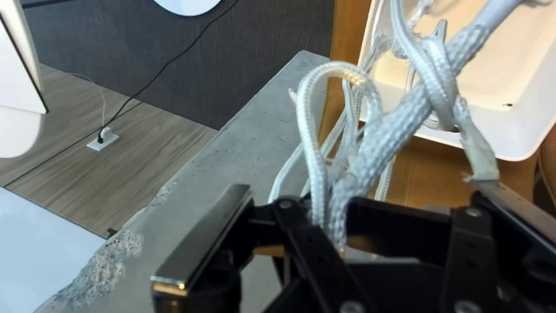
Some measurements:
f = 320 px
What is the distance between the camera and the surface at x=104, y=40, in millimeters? 1919 millimeters
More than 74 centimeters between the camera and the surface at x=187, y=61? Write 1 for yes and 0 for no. 1
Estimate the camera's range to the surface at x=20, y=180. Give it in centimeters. 143.4 centimeters
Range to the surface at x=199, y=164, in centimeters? 78.8 centimeters
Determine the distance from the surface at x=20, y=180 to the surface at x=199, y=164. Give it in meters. 1.162 meters
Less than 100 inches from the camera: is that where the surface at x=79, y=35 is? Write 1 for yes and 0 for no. 1
